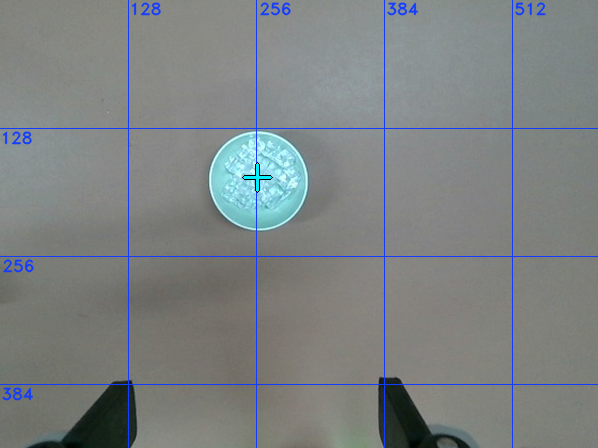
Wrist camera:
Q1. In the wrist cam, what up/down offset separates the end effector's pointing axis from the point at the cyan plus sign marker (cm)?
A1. 9.3 up

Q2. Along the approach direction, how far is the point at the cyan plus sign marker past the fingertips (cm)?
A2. 43.4

